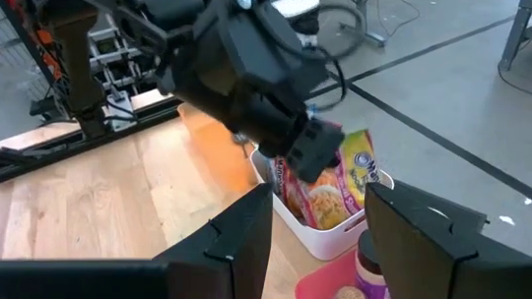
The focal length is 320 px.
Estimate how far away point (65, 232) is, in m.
0.524
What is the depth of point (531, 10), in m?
2.155
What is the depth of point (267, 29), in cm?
22.8
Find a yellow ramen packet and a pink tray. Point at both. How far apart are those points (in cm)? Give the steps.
Yellow ramen packet: pixel (330, 199), depth ~ 41.9 cm
Pink tray: pixel (319, 285), depth ~ 36.5 cm
Offset across the image ~ 9.2 cm
Depth offset = 41.9 - 36.5 = 5.4 cm
Straight-line distance = sqrt(offset across the image**2 + depth offset**2) = sqrt(9.2**2 + 5.4**2) = 10.7 cm
